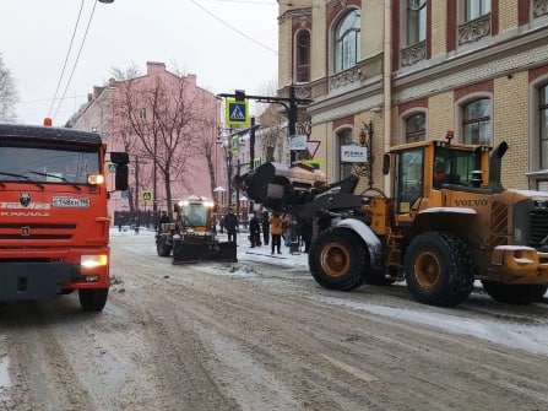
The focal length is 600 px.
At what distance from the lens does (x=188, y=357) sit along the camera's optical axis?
20.3ft

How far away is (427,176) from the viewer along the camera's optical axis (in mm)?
10597

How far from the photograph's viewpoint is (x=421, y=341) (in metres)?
7.21

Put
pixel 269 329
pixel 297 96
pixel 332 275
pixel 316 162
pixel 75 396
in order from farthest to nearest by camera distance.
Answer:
pixel 297 96 > pixel 316 162 > pixel 332 275 > pixel 269 329 > pixel 75 396

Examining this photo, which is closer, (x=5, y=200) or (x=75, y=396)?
(x=75, y=396)

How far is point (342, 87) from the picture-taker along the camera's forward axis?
21.9 m

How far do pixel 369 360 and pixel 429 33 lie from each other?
13992 mm

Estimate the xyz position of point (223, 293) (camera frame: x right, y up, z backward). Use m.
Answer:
(-0.93, -1.63, -11.06)

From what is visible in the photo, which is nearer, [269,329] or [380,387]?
[380,387]

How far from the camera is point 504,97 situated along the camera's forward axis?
15.2 m

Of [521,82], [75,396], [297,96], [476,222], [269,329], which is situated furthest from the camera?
[297,96]

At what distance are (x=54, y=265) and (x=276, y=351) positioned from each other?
9.78 feet

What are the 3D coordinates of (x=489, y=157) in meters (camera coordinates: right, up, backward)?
(3.81, 0.85, -10.77)

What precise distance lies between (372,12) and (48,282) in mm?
16039

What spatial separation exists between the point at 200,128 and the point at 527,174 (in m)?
35.4

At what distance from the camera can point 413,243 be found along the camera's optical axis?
33.8 feet

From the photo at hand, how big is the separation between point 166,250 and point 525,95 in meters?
13.2

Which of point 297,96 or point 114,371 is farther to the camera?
point 297,96

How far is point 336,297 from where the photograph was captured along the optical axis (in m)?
10.8

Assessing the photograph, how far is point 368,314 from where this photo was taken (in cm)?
903

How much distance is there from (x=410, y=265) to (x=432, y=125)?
8.48 metres

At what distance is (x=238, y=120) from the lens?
19.5 metres

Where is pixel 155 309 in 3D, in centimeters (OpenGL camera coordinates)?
(-182, -159, -908)
